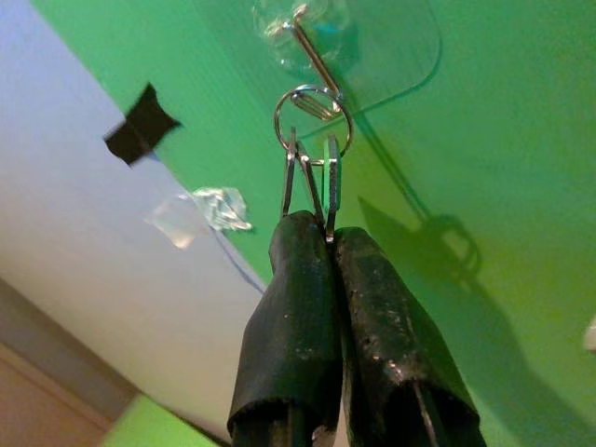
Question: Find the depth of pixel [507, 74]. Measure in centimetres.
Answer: Around 8.6 centimetres

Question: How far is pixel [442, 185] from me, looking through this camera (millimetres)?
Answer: Around 112 millimetres

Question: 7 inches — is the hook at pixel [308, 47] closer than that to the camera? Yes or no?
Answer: Yes

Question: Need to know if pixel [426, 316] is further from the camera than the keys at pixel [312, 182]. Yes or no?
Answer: No

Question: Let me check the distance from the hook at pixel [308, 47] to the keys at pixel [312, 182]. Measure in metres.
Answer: Around 0.037 metres

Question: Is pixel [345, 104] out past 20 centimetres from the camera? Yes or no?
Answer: No

